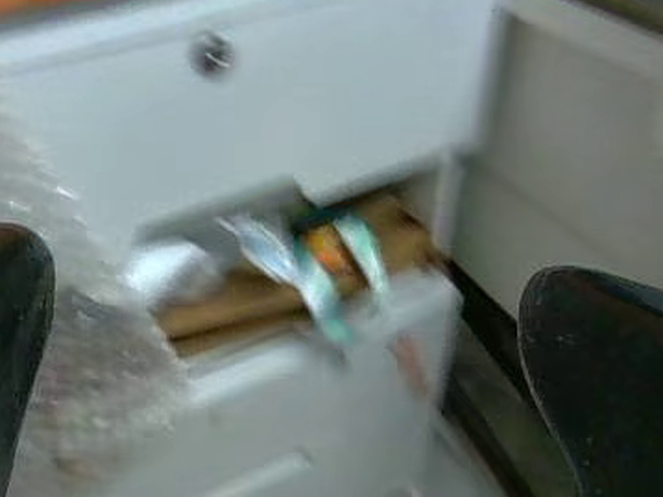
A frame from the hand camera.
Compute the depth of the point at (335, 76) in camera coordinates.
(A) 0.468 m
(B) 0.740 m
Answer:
(A)
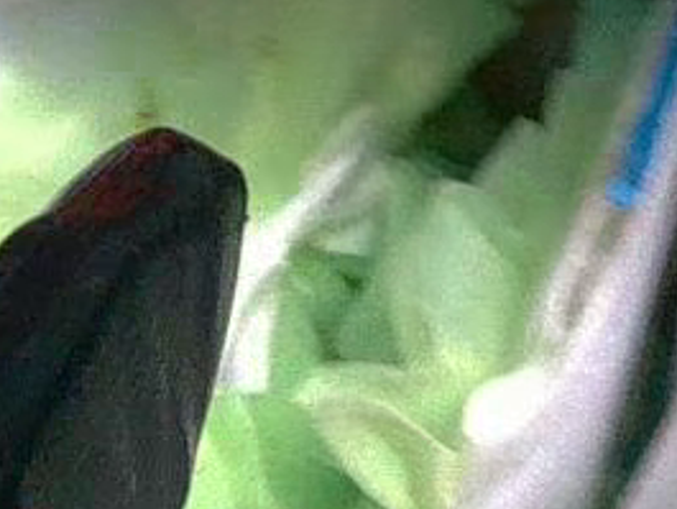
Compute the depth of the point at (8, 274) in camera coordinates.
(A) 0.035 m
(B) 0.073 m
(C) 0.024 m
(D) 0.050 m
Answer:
(B)
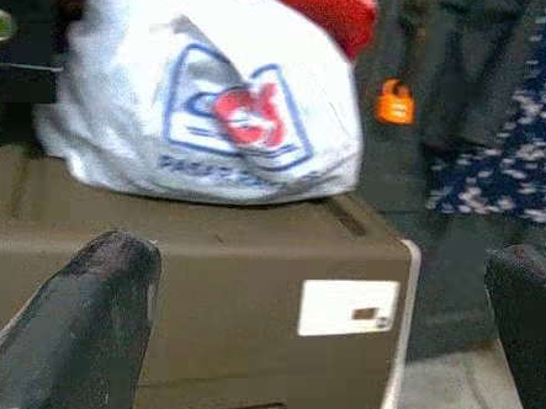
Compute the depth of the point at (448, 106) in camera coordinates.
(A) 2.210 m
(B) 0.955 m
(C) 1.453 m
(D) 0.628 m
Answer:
(B)
